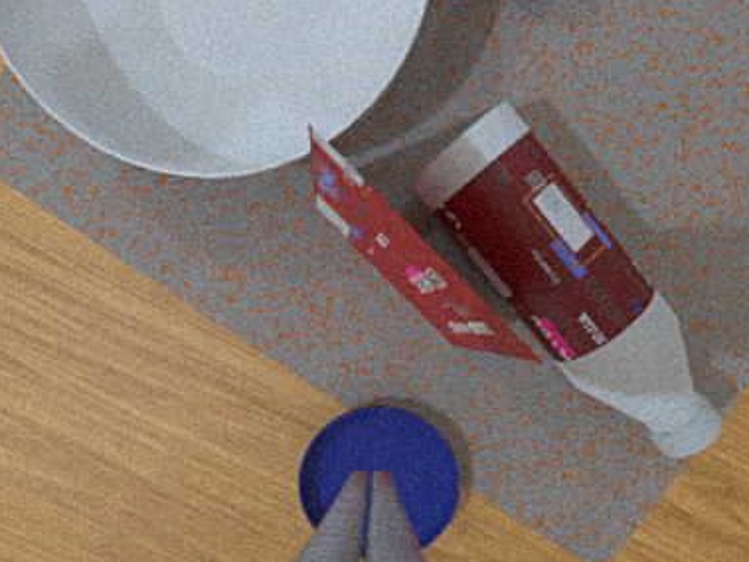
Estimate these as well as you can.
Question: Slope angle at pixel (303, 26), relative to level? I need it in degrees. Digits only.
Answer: 0

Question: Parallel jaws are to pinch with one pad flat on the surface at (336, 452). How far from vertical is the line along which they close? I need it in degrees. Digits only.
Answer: 1

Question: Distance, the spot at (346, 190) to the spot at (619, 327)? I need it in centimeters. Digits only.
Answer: 12.1

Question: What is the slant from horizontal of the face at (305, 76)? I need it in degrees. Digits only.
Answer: 23

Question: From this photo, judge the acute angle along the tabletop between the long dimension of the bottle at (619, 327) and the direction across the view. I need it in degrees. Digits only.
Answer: 50

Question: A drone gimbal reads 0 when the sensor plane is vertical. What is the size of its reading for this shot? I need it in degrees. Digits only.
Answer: 84

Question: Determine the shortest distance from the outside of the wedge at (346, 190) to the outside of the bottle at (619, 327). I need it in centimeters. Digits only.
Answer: 0.8

